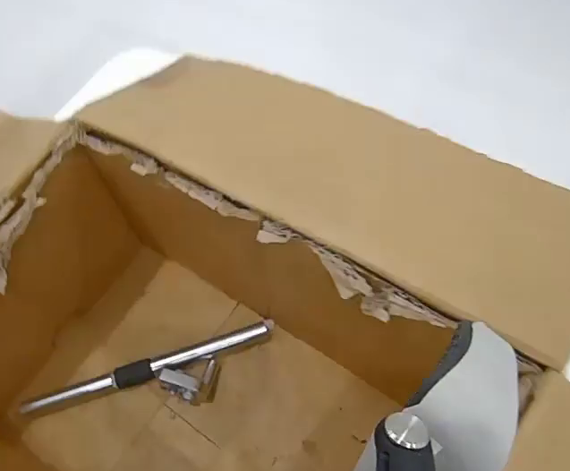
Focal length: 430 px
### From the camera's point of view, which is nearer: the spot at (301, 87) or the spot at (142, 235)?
spot at (301, 87)

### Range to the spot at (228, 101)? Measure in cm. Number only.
29.7

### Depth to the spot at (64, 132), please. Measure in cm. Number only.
27.8

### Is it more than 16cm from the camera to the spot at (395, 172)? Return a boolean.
true

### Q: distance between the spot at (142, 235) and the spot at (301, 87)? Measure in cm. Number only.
18.3

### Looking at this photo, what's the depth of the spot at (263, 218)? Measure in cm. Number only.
24.4

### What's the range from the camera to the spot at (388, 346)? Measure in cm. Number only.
26.8

